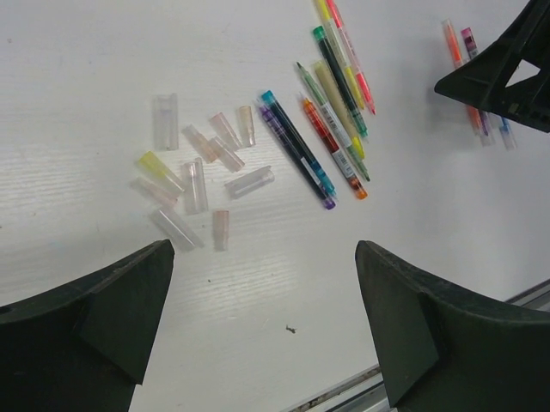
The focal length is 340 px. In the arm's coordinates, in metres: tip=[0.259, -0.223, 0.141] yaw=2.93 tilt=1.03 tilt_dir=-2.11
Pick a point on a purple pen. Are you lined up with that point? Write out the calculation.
Purple pen: at (268, 116)
Going straight down, the gripper lands at: (192, 241)
Gap right in the picture ≈ 0.064 m
Gap up in the picture ≈ 0.108 m
Picture right, in the arm's axes = (cos(yaw), sin(yaw)) = (cos(2.93), sin(2.93)) = (-0.978, 0.210)
Picture up, in the arm's axes = (-sin(yaw), cos(yaw)) = (-0.210, -0.978)
Move = gap right * picture right + gap up * picture up = 0.064 * (-0.978, 0.210) + 0.108 * (-0.210, -0.978) = (-0.085, -0.092) m
New position = tip + move = (0.259, -0.223) + (-0.085, -0.092) = (0.174, -0.315) m
Distance to move = sqrt((-0.085)^2 + (-0.092)^2) = 0.125 m
Lined up (within 0.02 m)? 0.125 >= 0.02, so no
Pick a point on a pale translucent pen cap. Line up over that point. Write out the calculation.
Pale translucent pen cap: at (256, 179)
Going straight down, the gripper lands at: (192, 241)
Gap right in the picture ≈ 0.054 m
Gap up in the picture ≈ 0.052 m
Picture right, in the arm's axes = (cos(yaw), sin(yaw)) = (cos(2.93), sin(2.93)) = (-0.978, 0.210)
Picture up, in the arm's axes = (-sin(yaw), cos(yaw)) = (-0.210, -0.978)
Move = gap right * picture right + gap up * picture up = 0.054 * (-0.978, 0.210) + 0.052 * (-0.210, -0.978) = (-0.064, -0.040) m
New position = tip + move = (0.259, -0.223) + (-0.064, -0.040) = (0.195, -0.263) m
Distance to move = sqrt((-0.064)^2 + (-0.040)^2) = 0.075 m
Lined up already (within 0.02 m)? 0.075 >= 0.02, so no
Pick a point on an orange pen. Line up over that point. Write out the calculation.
Orange pen: at (310, 109)
Going straight down, the gripper lands at: (192, 241)
Gap right in the picture ≈ 0.105 m
Gap up in the picture ≈ 0.120 m
Picture right, in the arm's axes = (cos(yaw), sin(yaw)) = (cos(2.93), sin(2.93)) = (-0.978, 0.210)
Picture up, in the arm's axes = (-sin(yaw), cos(yaw)) = (-0.210, -0.978)
Move = gap right * picture right + gap up * picture up = 0.105 * (-0.978, 0.210) + 0.120 * (-0.210, -0.978) = (-0.128, -0.095) m
New position = tip + move = (0.259, -0.223) + (-0.128, -0.095) = (0.131, -0.318) m
Distance to move = sqrt((-0.128)^2 + (-0.095)^2) = 0.159 m
Lined up already (within 0.02 m)? 0.159 >= 0.02, so no
